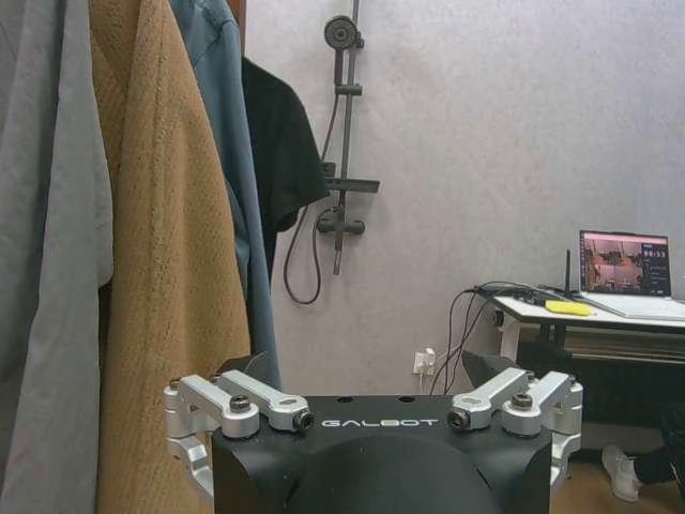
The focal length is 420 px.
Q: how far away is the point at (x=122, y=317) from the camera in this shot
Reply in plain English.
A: The range from the camera to the point at (x=122, y=317) is 319 millimetres.
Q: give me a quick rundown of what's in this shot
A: A Galbot gripper faces a pale wall with a shower fixture, with clothes hanging on the left and a desk with an open laptop on the right.
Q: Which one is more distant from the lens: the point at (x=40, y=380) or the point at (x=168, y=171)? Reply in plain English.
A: Of the point at (x=40, y=380) and the point at (x=168, y=171), the more distant from the viewpoint is the point at (x=168, y=171).
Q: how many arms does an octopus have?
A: An octopus has eight arms.
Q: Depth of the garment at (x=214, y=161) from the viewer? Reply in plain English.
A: From the lens, the garment at (x=214, y=161) is about 378 millimetres away.
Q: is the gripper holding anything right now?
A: No, the gripper isn't holding anything that can be seen.
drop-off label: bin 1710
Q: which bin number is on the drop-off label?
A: The label says bin 1710.
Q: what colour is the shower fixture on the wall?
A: It's dark grey.
